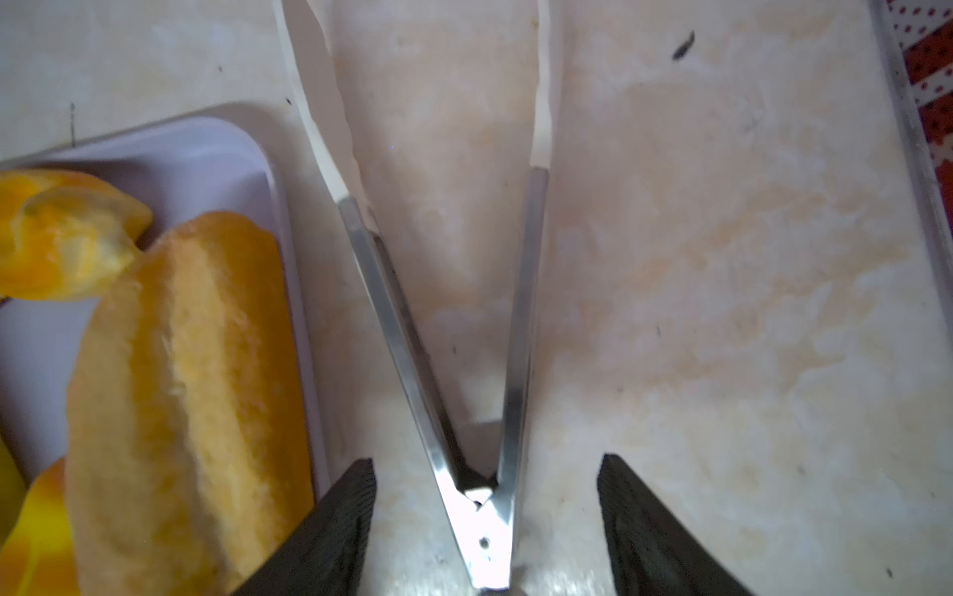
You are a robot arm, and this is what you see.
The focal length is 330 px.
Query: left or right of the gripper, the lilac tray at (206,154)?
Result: left
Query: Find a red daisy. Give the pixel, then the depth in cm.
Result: not visible
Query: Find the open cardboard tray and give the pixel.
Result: not in view
